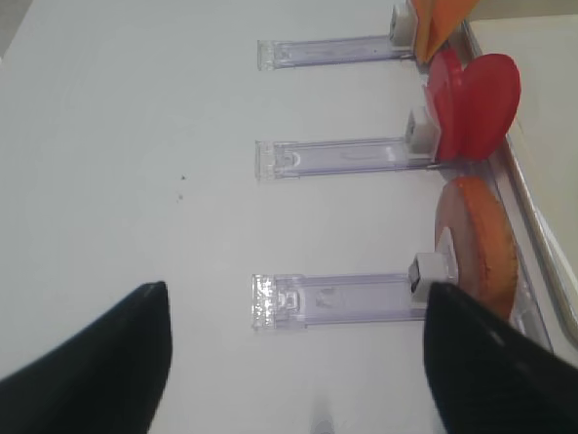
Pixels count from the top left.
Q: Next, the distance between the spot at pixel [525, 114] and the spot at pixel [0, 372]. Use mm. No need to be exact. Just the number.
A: 443
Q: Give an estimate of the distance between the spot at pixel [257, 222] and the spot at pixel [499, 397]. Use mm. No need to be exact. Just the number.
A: 298
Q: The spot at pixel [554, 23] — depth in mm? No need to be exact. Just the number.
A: 462
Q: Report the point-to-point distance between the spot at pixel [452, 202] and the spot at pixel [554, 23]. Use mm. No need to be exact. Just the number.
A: 307
